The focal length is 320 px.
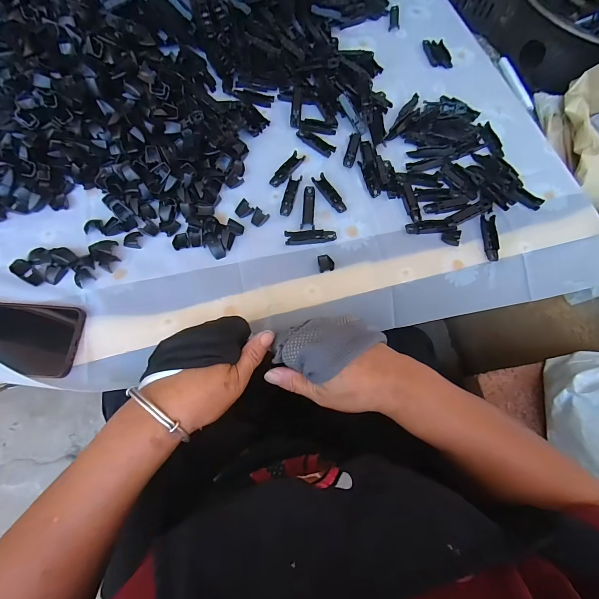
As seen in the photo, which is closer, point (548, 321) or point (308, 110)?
point (308, 110)

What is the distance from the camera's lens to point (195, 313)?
0.374 metres

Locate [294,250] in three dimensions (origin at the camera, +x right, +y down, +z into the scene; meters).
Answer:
(-0.006, -0.062, 0.408)

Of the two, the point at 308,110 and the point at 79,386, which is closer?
the point at 79,386

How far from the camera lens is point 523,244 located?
422mm

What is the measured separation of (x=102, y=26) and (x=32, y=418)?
0.795m

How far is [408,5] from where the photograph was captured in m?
0.594

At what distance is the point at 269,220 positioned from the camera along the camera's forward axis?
16.59 inches

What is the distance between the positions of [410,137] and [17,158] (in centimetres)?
52.6

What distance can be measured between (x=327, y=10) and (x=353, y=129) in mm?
224

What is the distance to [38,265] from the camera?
0.382 m

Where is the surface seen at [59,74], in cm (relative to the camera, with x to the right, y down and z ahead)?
(-30.2, -28.3, 40.8)

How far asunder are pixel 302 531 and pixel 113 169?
0.448m

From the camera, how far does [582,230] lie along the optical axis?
0.432m

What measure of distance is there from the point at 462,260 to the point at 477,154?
177 millimetres

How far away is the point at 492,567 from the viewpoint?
186 mm

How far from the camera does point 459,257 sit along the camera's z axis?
0.414m

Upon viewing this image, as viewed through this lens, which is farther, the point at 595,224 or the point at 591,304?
the point at 591,304

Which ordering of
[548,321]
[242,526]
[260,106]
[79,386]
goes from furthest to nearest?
[548,321], [260,106], [79,386], [242,526]

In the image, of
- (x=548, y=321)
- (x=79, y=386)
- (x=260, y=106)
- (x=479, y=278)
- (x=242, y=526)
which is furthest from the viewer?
(x=548, y=321)

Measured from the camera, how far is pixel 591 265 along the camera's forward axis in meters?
0.427

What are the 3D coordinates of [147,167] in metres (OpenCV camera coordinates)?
(-0.195, -0.169, 0.417)

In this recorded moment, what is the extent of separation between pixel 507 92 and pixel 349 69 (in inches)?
10.29
